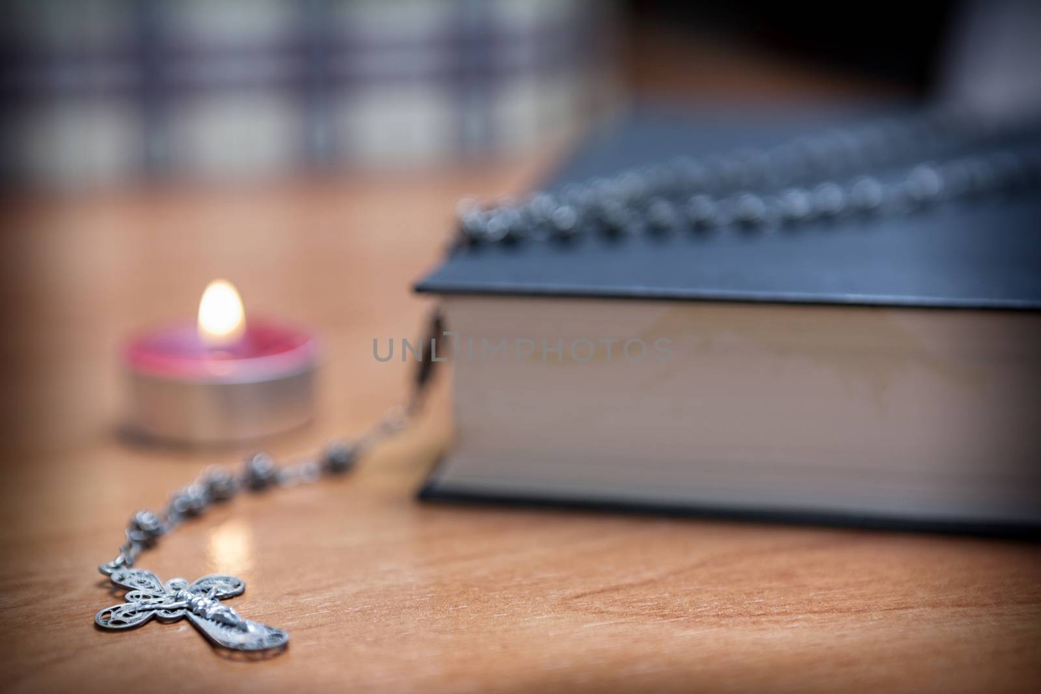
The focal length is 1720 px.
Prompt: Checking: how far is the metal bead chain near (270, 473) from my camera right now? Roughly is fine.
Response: 0.34 m

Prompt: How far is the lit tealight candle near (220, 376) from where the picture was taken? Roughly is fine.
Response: 0.35 m

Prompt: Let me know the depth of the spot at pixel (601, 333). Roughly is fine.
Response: 0.32 m

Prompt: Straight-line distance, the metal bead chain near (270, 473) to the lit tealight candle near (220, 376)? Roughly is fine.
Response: 0.03 m

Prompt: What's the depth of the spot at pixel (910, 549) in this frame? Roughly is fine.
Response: 0.31 m

